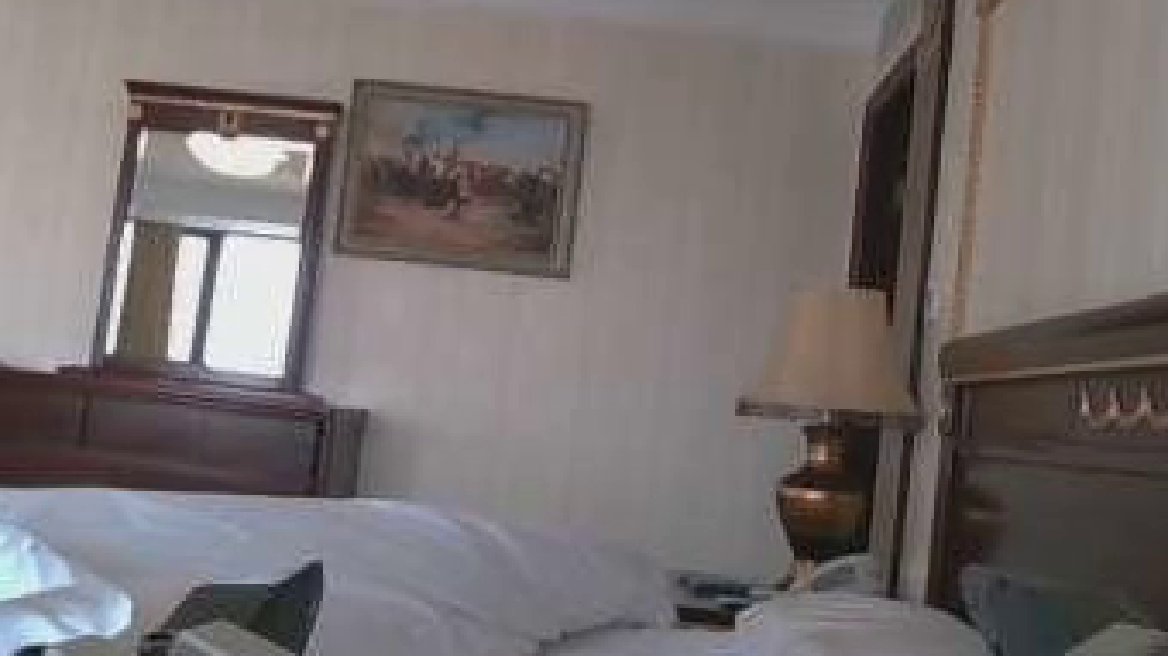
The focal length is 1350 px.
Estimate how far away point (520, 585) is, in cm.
193.8
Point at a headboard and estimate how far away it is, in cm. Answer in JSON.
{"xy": [1142, 451], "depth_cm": 167.2}
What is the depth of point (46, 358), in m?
4.416
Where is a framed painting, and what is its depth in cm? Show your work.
Location: (465, 176)
Endpoints: (349, 165), (578, 191)
Size in the image = sqrt((578 - 349)**2 + (191 - 165)**2) = 230 px
Physical size ~ 76.0 cm
Distance = focal length * physical size / size in the image = 1350 * 76.0 / 230 = 446.1 cm
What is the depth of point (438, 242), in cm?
442.3
